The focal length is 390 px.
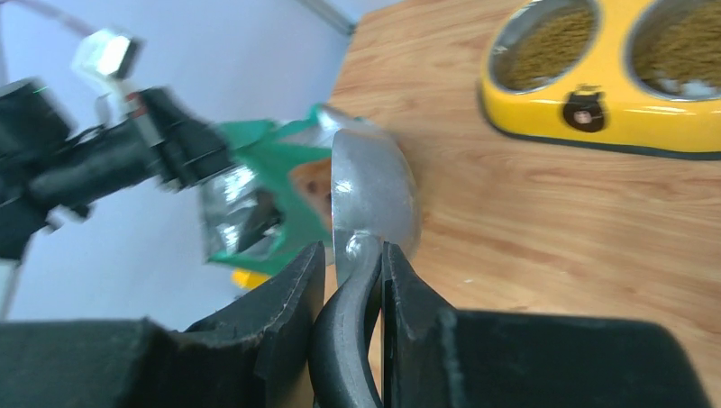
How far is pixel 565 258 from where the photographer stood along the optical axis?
0.410 metres

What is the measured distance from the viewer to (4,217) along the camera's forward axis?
346 millimetres

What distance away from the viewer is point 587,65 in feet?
1.345

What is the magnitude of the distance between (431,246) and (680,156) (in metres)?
0.297

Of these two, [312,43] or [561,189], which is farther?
[312,43]

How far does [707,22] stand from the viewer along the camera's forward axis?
0.360m

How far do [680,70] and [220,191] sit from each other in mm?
477

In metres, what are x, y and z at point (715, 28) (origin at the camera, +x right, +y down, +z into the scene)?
(0.328, -0.162, 0.353)

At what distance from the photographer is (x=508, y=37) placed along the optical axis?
1.701ft

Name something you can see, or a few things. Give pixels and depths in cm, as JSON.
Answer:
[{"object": "kibble", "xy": [547, 45], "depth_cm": 48.8}, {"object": "scoop", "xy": [372, 184], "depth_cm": 17.0}]

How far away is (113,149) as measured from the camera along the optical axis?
0.366m

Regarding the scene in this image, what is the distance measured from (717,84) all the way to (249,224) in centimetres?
46.7

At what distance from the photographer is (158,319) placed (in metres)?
0.853

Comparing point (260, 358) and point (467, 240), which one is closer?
point (260, 358)

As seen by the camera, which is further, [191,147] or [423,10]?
[423,10]

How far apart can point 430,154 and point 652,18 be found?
31.1 cm

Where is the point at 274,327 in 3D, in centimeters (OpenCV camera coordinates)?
(-1.6, 2.3, 7.3)

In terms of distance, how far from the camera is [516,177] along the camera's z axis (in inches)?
18.99
